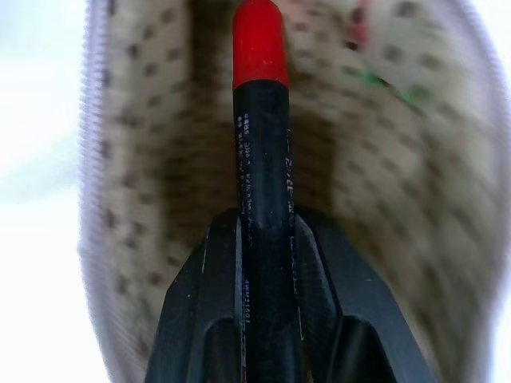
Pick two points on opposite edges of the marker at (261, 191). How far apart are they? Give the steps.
Real span ≈ 1.6 cm
Edge pixels: (238, 193), (293, 190)
Apparent span = √((293 − 238)² + (193 − 190)²) = 55 px
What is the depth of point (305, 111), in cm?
12.8
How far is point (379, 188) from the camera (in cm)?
11.5
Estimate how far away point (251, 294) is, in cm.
8.2
